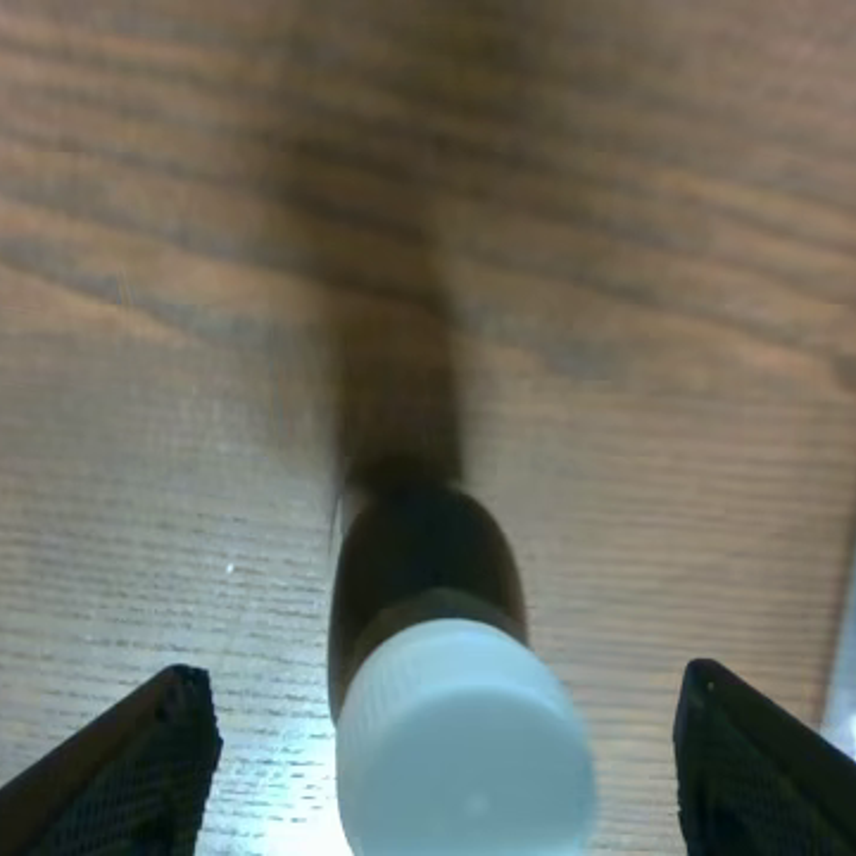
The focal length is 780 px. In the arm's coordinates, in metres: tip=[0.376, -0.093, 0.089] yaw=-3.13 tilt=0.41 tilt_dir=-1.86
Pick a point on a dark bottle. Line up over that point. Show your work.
Dark bottle: pixel (464, 771)
Where the gripper would land: (420, 702)
Error right in the image ≈ 0.003 m
Error up in the image ≈ -0.002 m
Image right, in the arm's axes = (cos(yaw), sin(yaw)) = (cos(-3.13), sin(-3.13)) = (-1.000, -0.012)
Image up, in the arm's axes = (-sin(yaw), cos(yaw)) = (0.012, -1.000)
Move = error right × image right + error up × image up = 0.003 × (-1.000, -0.012) + (-0.002) × (0.012, -1.000) = (-0.003, 0.002) m
Target = tip + move = (0.376, -0.093) + (-0.003, 0.002) = (0.373, -0.091) m
Length of the move = √((-0.003)² + 0.002²) = 0.004 m
Lined up already (within 0.02 m)? 0.004 < 0.02, so yes
